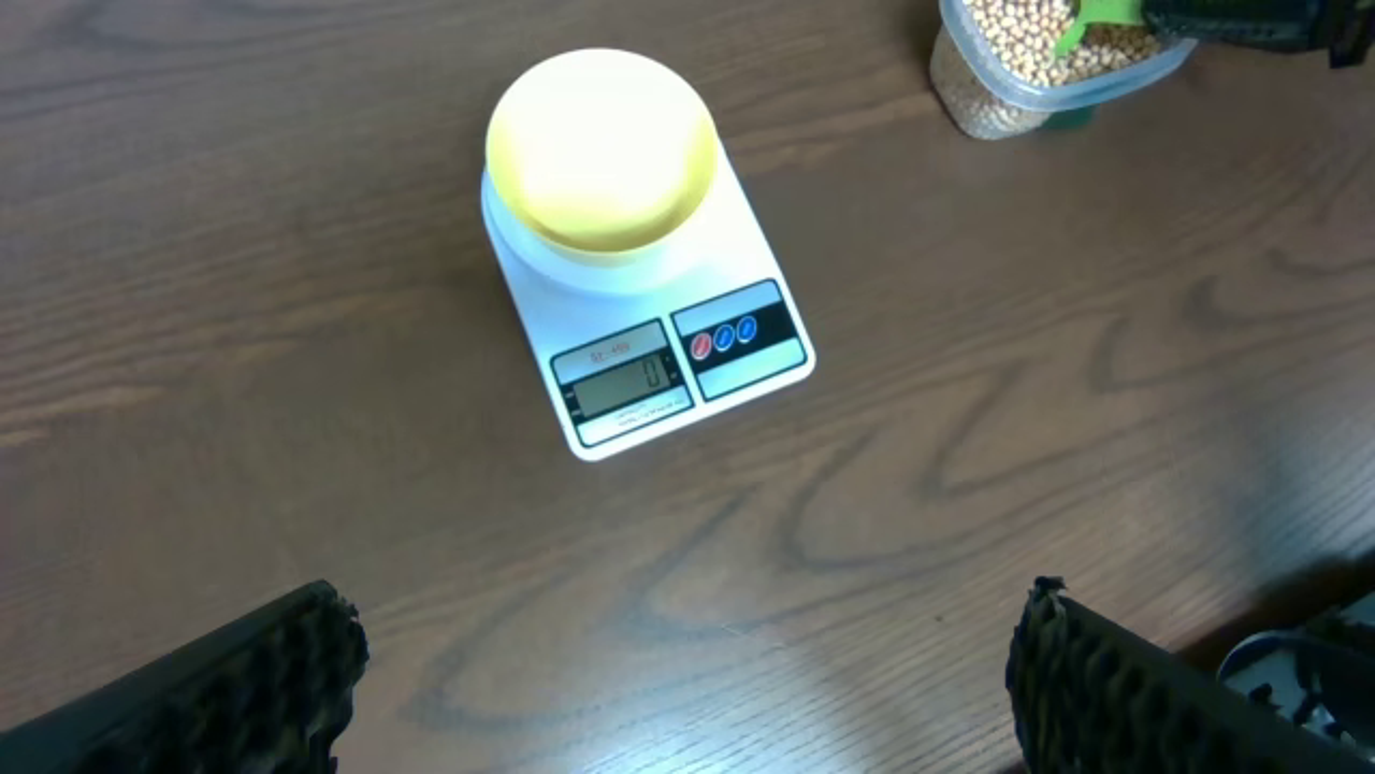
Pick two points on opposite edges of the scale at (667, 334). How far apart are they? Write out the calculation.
Physical span ≈ 15.1 cm
Edges: (523, 323), (761, 231)
Apparent span = √((761 − 523)² + (323 − 231)²) = 255 px
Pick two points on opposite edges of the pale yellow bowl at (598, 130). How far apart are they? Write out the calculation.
Physical span ≈ 11.1 cm
Edges: (526, 74), (678, 226)
Apparent span = √((678 − 526)² + (226 − 74)²) = 215 px
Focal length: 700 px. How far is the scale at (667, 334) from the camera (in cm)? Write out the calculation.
Depth = focal length × physical span ÷ apparent span = 700 × 15.1 ÷ 255 = 41.5 cm
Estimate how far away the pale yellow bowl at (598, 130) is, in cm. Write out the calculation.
Depth = focal length × physical span ÷ apparent span = 700 × 11.1 ÷ 215 = 36.1 cm
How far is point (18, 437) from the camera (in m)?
0.37
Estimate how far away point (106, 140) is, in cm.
41.5
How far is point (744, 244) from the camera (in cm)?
41.7
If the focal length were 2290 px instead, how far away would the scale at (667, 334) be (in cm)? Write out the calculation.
Depth = focal length × physical span ÷ apparent span = 2290 × 15.1 ÷ 255 = 135.6 cm
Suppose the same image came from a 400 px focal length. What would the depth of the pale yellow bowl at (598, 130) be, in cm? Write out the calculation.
Depth = focal length × physical span ÷ apparent span = 400 × 11.1 ÷ 215 = 20.7 cm
